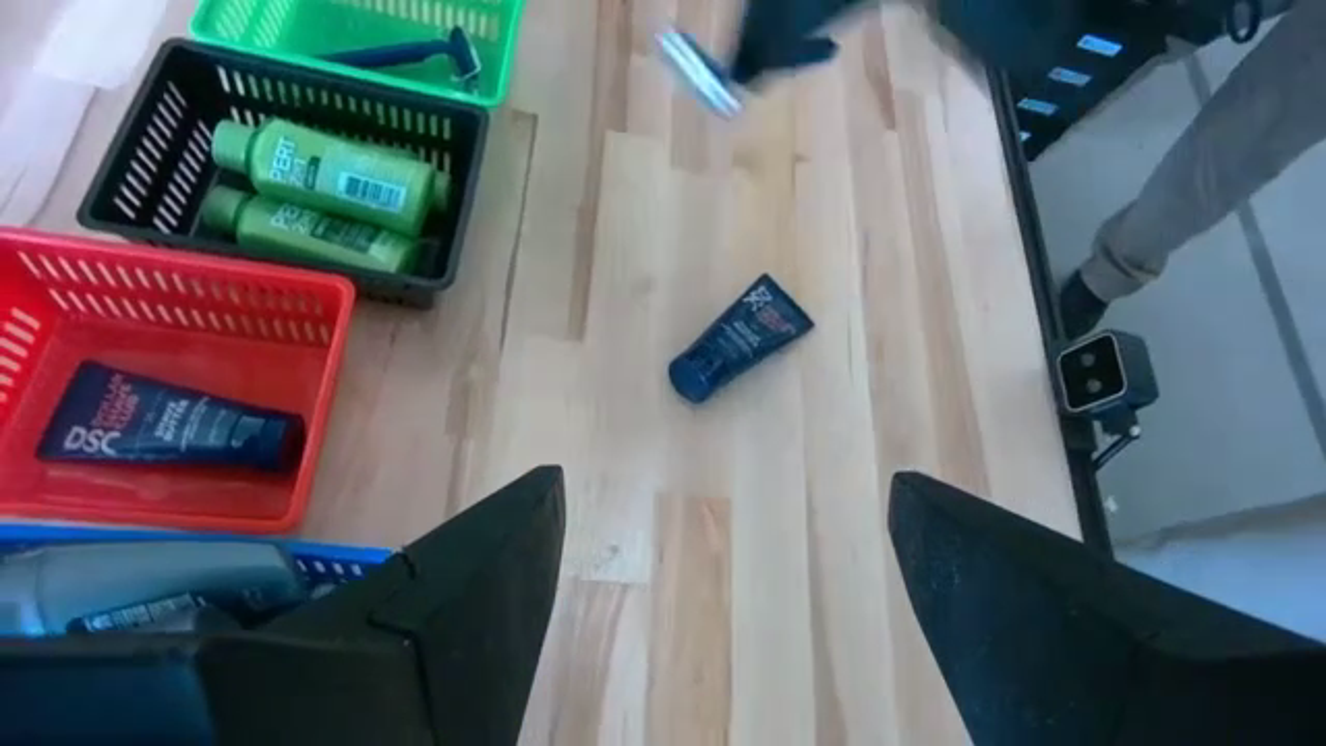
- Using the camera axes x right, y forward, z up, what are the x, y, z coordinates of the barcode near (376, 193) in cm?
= (-14.1, 32.1, 8.9)
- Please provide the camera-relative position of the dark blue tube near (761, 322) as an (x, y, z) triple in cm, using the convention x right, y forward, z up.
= (5.4, 39.1, 3.4)
